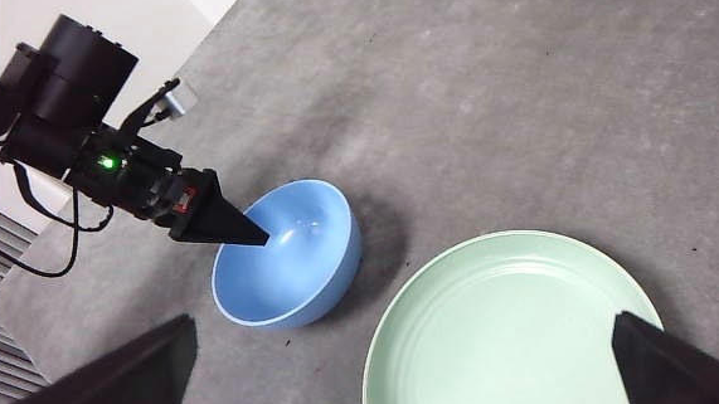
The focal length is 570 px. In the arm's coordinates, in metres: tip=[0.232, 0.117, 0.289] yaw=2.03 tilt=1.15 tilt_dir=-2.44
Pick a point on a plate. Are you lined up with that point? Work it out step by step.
Plate: at (509, 374)
Where the gripper would land if lowered vertically: below the image
Offset right in the image ≈ -0.053 m
Offset up in the image ≈ 0.103 m
Image right, in the arm's axes = (cos(yaw), sin(yaw)) = (cos(2.03), sin(2.03)) = (-0.443, 0.896)
Image up, in the arm's axes = (-sin(yaw), cos(yaw)) = (-0.896, -0.443)
Move = offset right × image right + offset up × image up = -0.053 × (-0.443, 0.896) + 0.103 × (-0.896, -0.443) = (-0.069, -0.093) m
Target = tip + move = (0.232, 0.117) + (-0.069, -0.093) = (0.163, 0.024) m
Distance to move = √((-0.069)² + (-0.093)²) = 0.116 m
Lined up (within 0.02 m)? 0.116 ≥ 0.02, so no
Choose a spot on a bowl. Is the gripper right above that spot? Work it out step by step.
Bowl: at (294, 258)
Where the gripper would land if lowered vertically: below the image
Offset right in the image ≈ -0.236 m
Offset up in the image ≈ 0.240 m
Image right, in the arm's axes = (cos(yaw), sin(yaw)) = (cos(2.03), sin(2.03)) = (-0.443, 0.896)
Image up, in the arm's axes = (-sin(yaw), cos(yaw)) = (-0.896, -0.443)
Move = offset right × image right + offset up × image up = -0.236 × (-0.443, 0.896) + 0.240 × (-0.896, -0.443) = (-0.110, -0.318) m
Target = tip + move = (0.232, 0.117) + (-0.110, -0.318) = (0.122, -0.201) m
Distance to move = √((-0.110)² + (-0.318)²) = 0.336 m
Lined up (within 0.02 m)? 0.336 ≥ 0.02, so no
